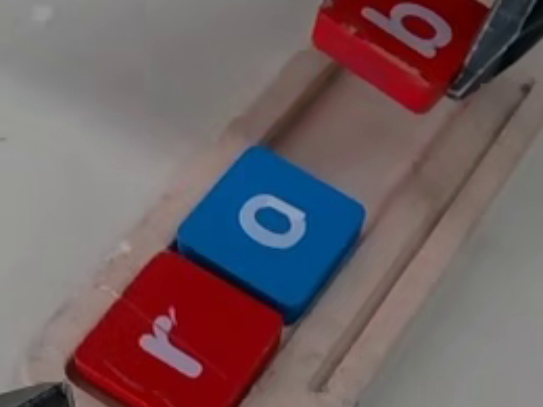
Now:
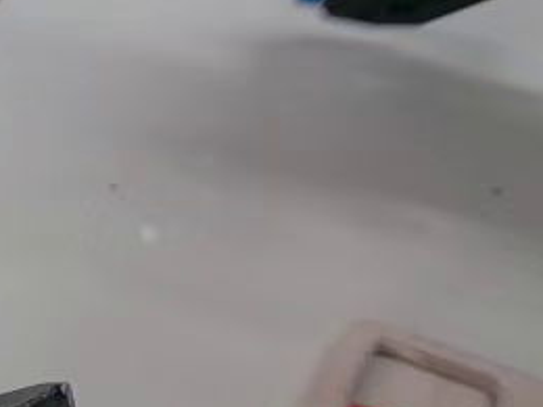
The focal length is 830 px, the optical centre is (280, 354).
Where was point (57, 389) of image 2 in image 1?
on the gripper
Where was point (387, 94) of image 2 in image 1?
out of view
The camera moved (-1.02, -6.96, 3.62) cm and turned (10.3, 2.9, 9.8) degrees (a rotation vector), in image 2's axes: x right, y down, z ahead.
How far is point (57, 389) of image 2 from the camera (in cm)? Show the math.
Same point in image 1: it moves with the camera, so can't triangulate
Estimated depth ~ 9.8 cm
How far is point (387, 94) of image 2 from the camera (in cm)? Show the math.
Same point in image 1: out of view, so can't triangulate
Estimated depth ~ 25.5 cm
